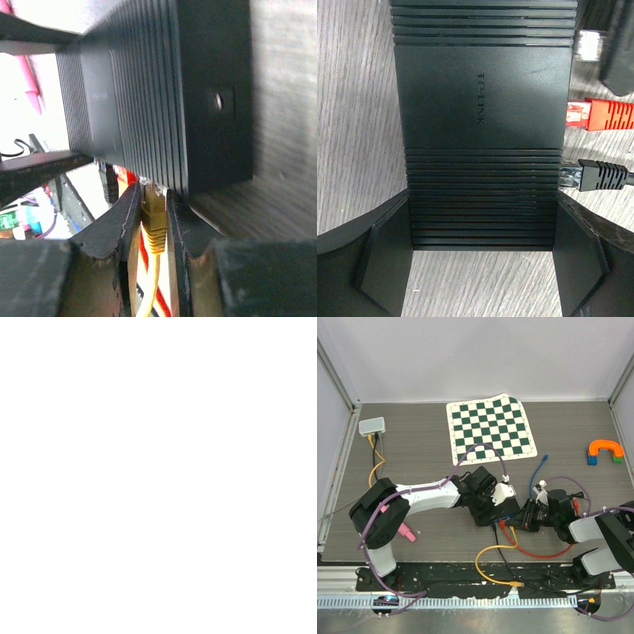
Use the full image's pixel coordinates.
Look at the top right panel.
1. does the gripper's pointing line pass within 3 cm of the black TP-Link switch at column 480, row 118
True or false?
false
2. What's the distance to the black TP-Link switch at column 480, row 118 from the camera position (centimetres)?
~11.1 cm
